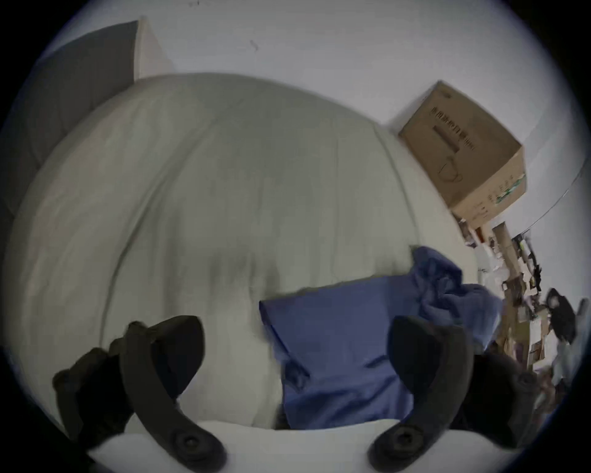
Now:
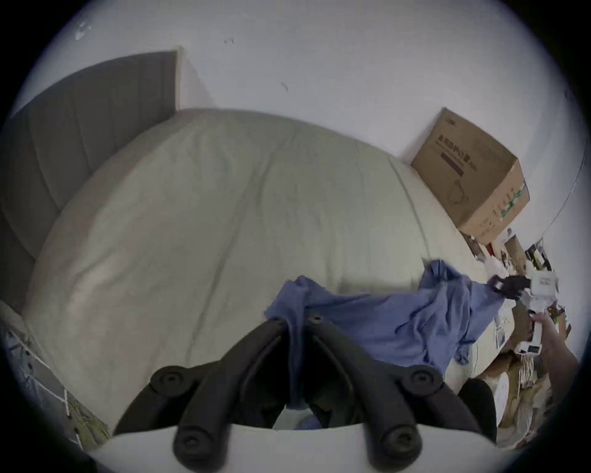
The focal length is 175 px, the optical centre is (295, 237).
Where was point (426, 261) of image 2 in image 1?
[413, 249]
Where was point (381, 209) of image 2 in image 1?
[359, 182]
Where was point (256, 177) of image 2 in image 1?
[186, 144]
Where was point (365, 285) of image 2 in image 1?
[324, 298]
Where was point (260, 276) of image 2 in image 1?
[162, 289]
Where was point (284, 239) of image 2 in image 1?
[201, 230]
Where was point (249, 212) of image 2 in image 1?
[162, 192]
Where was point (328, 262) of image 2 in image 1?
[265, 264]
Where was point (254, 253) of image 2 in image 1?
[158, 254]
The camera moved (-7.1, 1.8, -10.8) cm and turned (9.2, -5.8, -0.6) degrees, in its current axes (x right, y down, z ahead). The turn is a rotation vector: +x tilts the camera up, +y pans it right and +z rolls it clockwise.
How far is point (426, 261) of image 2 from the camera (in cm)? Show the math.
Same point in image 1: (413, 249)
Lens distortion: too large to triangulate
Depth by eye ≈ 37.4 cm
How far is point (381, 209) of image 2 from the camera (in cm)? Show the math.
Same point in image 1: (359, 182)
Lens distortion: too large to triangulate
Depth by eye ≈ 45.2 cm
